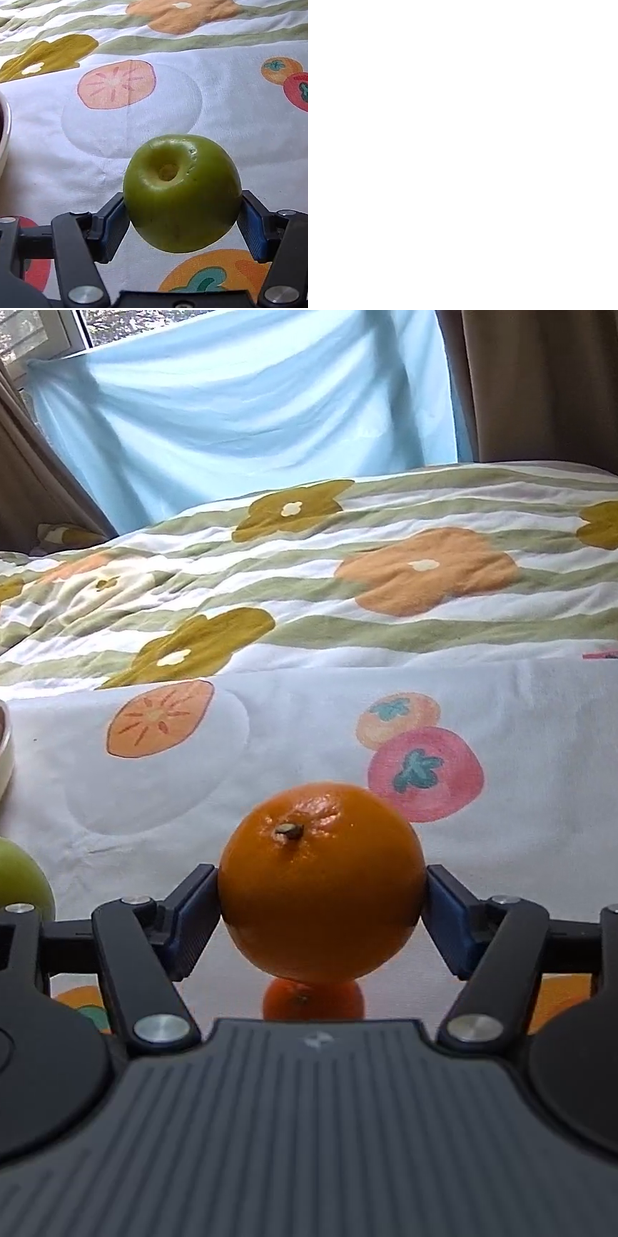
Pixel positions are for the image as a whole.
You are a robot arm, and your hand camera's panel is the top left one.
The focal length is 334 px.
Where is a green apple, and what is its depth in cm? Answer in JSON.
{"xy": [182, 191], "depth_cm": 11.9}
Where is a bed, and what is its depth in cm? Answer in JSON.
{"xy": [234, 100], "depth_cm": 30.3}
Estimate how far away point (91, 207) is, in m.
0.229
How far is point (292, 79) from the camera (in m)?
0.321
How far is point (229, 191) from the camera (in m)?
0.125
